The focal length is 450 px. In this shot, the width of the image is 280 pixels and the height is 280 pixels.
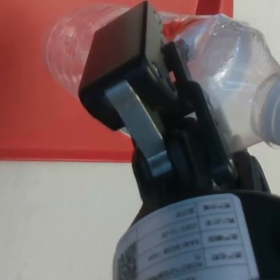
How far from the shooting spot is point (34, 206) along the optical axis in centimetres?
49.5

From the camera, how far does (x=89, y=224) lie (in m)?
0.54

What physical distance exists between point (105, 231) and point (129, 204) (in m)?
0.04

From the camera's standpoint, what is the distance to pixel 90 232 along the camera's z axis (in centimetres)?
53.9

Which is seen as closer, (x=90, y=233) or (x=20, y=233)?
(x=20, y=233)

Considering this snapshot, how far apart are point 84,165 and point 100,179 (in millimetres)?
28

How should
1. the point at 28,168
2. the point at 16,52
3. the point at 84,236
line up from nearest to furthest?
the point at 16,52 < the point at 28,168 < the point at 84,236

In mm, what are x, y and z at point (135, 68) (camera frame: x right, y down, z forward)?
(-2, -26, 167)

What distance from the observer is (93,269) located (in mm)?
559

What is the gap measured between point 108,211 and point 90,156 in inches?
3.23

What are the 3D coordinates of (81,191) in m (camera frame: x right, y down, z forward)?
(-0.067, 0.058, 0.515)

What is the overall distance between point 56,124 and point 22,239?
0.14m

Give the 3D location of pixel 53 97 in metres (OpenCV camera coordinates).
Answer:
(-0.089, -0.044, 0.464)

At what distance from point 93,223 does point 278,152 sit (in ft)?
0.90

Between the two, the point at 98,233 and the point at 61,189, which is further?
the point at 98,233

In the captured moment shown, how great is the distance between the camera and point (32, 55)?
0.44 meters

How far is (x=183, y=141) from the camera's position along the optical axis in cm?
17.0

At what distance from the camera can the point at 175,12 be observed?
49.3 centimetres

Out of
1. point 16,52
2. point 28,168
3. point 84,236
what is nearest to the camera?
point 16,52

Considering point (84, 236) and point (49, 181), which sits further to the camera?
point (84, 236)

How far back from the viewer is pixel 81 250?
54.1 cm

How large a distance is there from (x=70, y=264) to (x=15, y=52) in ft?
0.84

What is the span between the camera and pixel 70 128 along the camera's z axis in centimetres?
48.3
